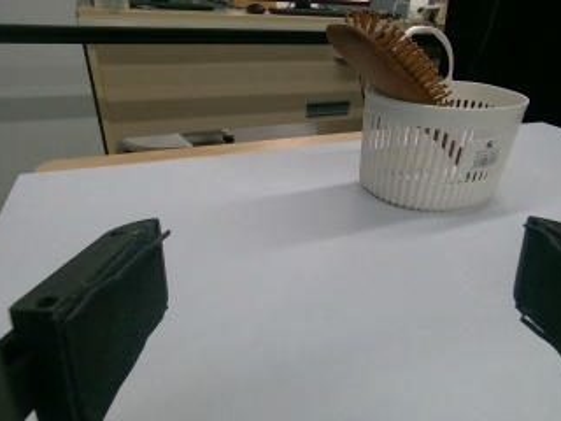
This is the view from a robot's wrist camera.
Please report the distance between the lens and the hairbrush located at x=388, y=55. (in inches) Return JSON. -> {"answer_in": 11.3}
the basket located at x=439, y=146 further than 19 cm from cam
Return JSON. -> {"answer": true}
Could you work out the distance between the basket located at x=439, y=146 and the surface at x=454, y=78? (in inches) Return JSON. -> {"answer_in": 53.0}
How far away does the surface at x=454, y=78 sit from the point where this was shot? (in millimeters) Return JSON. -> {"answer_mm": 1460}
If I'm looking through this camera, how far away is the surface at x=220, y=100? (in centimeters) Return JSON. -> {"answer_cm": 149.8}
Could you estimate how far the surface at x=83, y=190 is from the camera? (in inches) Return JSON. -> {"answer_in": 15.1}
